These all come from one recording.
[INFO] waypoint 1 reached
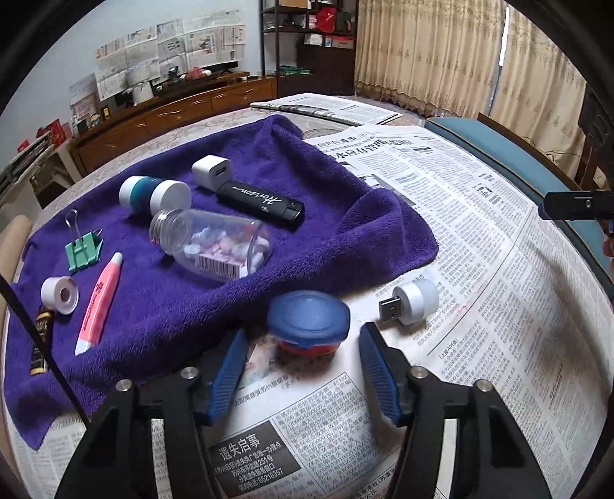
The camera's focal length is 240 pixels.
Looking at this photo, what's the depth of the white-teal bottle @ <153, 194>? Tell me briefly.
5.8 in, roughly.

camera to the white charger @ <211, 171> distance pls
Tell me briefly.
Estimated at 7.2 in.

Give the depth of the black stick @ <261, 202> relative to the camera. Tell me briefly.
About 6.7 in from the camera.

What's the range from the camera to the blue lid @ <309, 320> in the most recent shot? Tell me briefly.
3.7 in, roughly.

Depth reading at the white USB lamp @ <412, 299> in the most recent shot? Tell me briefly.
About 4.4 in.

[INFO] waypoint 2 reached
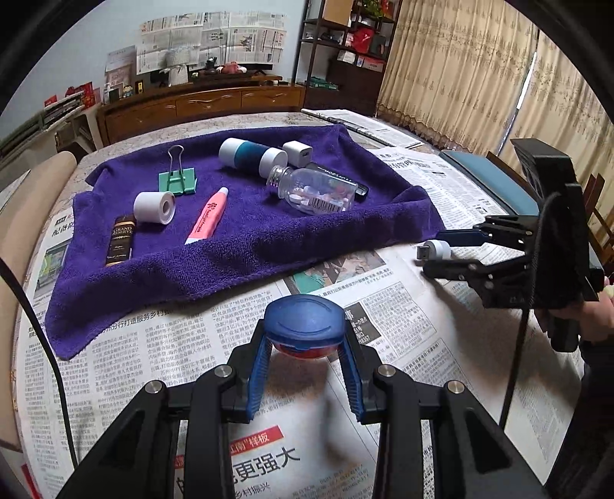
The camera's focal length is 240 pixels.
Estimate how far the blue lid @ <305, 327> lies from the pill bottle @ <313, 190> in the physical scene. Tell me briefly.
Roughly 5.6 in in a straight line.

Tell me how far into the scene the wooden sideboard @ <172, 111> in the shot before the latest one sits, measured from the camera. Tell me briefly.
That's 52.6 in.

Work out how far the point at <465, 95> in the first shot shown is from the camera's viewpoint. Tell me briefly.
49.3 in.

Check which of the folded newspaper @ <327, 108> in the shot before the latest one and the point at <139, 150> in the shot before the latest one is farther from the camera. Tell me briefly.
It's the folded newspaper @ <327, 108> in the shot before the latest one.

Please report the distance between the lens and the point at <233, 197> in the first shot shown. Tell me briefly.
7.0 in from the camera.

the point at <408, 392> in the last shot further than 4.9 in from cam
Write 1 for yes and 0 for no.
0

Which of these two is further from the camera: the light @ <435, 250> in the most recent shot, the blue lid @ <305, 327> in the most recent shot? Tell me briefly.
The light is the farther one.

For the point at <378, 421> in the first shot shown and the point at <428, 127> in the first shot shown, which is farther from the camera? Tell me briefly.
the point at <428, 127> in the first shot shown

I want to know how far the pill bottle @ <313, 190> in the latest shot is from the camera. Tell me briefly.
7.9 in.

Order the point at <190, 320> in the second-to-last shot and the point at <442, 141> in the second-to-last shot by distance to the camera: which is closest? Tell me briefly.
the point at <190, 320> in the second-to-last shot

